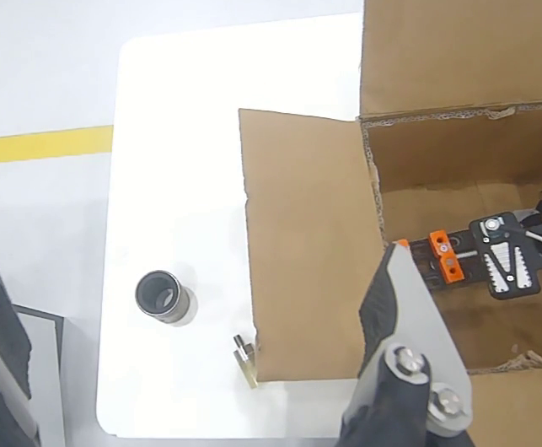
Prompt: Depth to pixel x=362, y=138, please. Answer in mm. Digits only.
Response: 402

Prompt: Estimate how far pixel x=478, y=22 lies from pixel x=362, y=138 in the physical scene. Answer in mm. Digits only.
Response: 134

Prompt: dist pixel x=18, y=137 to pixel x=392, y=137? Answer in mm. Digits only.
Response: 1260

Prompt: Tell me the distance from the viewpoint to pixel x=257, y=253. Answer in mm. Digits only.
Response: 320

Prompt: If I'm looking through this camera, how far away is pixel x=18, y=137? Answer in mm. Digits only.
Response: 1228

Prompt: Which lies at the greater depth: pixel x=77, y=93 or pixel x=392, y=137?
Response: pixel x=77, y=93

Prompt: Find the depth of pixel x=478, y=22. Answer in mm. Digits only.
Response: 376

